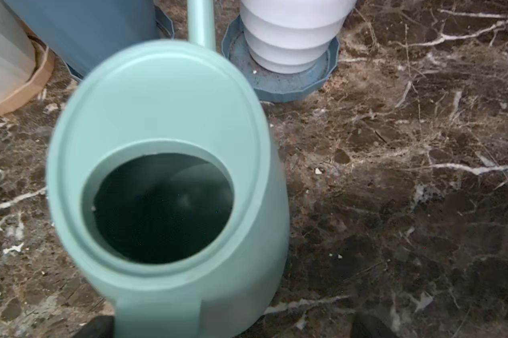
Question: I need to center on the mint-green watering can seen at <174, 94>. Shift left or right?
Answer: The answer is left.

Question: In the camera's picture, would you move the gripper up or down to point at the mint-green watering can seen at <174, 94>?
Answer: In the picture, up.

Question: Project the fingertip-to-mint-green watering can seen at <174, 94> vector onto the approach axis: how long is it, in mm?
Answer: 40 millimetres or so.

